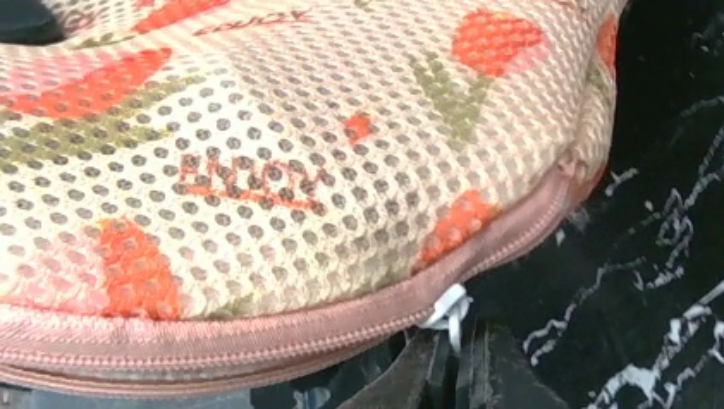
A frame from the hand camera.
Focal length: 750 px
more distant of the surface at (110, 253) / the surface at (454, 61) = surface at (454, 61)
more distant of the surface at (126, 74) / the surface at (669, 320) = surface at (669, 320)
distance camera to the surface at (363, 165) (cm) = 14
